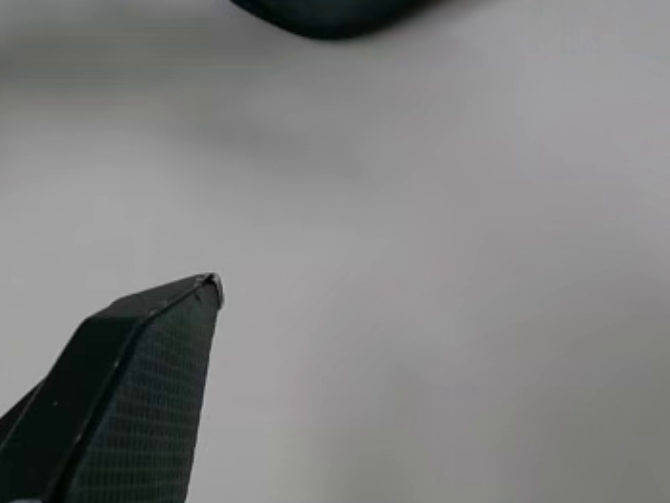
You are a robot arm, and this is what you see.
### In the actual world, point (50,436) is how far from point (12,469) in centimeters? Answer in JSON.
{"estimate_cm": 0.4}

### How far into the scene is point (125,306), counting from the camera in centimeters? Answer in JSON.
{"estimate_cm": 8.7}

### Work out how far point (146,446) is from the camera's viewpoint. Report lengths in centimeters. Answer in JSON.
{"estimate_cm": 7.7}

### camera to point (50,455) distance pls
Report lengths in centimeters. Answer in JSON.
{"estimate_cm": 6.4}

